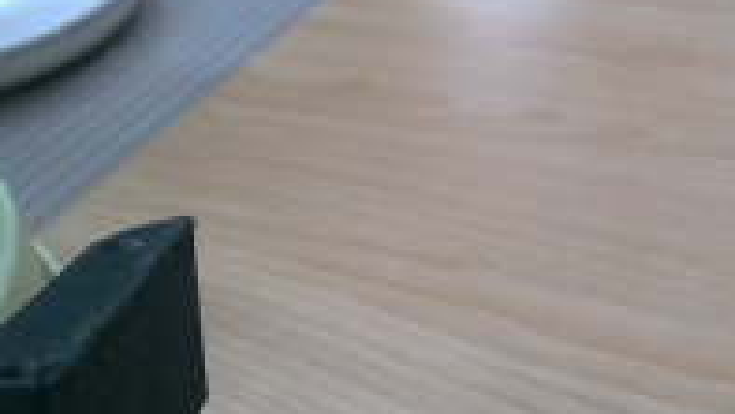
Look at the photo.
[request] Need the closer of the spot at pixel (471, 408) and the spot at pixel (680, 31) to the camera.
[reply] spot at pixel (471, 408)
[request] Need the closer of the spot at pixel (580, 378) and the spot at pixel (647, 110) to the camera.
[reply] spot at pixel (580, 378)
[request] Need the closer of the spot at pixel (434, 303) and the spot at pixel (572, 151) to the camera.
[reply] spot at pixel (434, 303)
[request] Find the distance between the spot at pixel (434, 303) and the spot at pixel (572, 151). Measure in centimetres. Just the number.
[reply] 9.4
